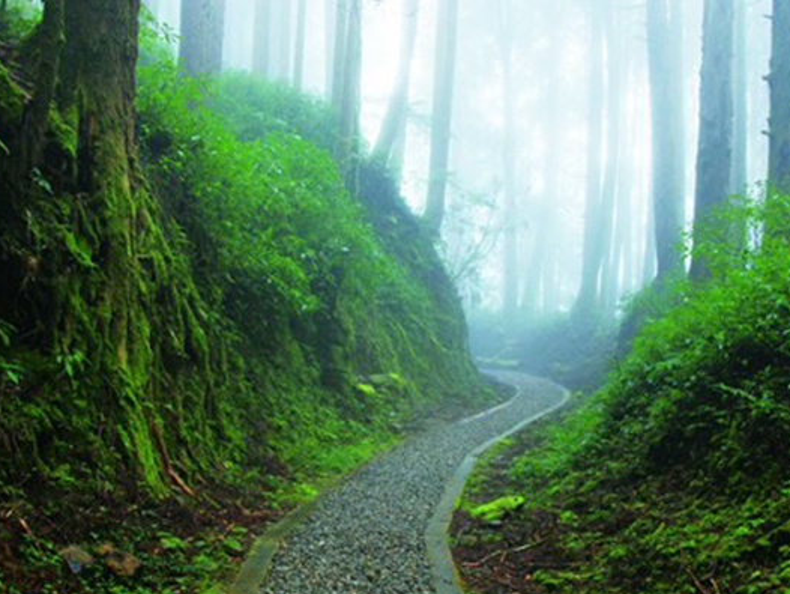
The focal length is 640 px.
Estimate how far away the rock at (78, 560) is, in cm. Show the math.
Opposite edges: (65, 547), (82, 571)
Actual size ≈ 19.2 cm
Apparent size = sqrt((82 - 65)^2 + (571 - 547)^2) = 29 px
Distance from the camera = focal length * actual size / apparent size = 640 * 19.2 / 29 = 423.7 cm
